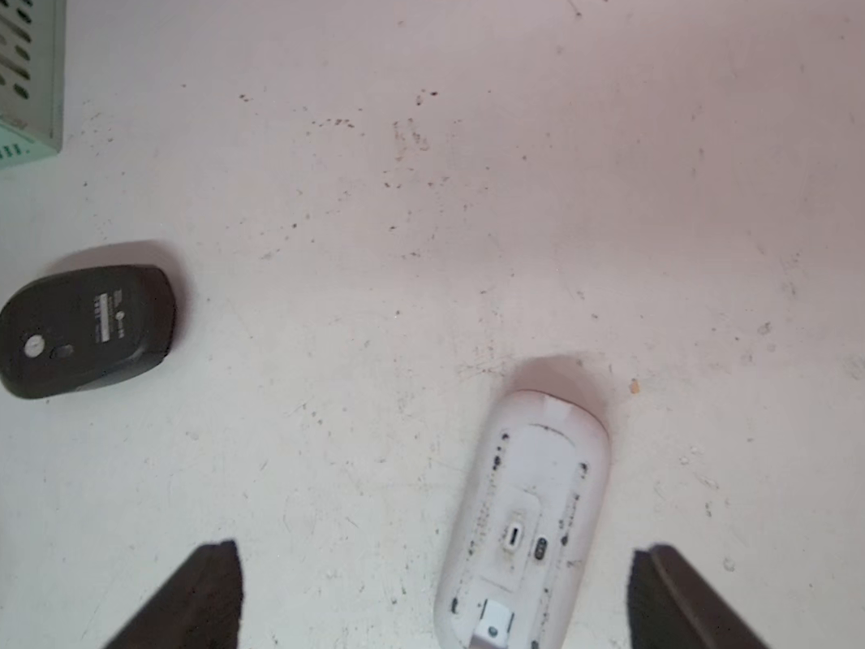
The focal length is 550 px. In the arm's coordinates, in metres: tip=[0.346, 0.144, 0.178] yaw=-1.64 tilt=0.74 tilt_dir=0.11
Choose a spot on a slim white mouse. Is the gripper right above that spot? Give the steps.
Slim white mouse: pixel (522, 534)
Spot straight below the gripper: (502, 487)
Error right in the picture: about 0.008 m
Error up in the picture: about -0.017 m
Picture right, in the arm's axes = (cos(yaw), sin(yaw)) = (cos(-1.64), sin(-1.64)) = (-0.069, -0.998)
Picture up, in the arm's axes = (-sin(yaw), cos(yaw)) = (0.998, -0.069)
Move = error right * picture right + error up * picture up = 0.008 * (-0.069, -0.998) + (-0.017) * (0.998, -0.069) = (-0.018, -0.007) m
Target = tip + move = (0.346, 0.144) + (-0.018, -0.007) = (0.328, 0.137) m
Distance to move = sqrt((-0.018)^2 + (-0.007)^2) = 0.019 m
Lined up (within 0.02 m)? 0.019 < 0.02, so yes
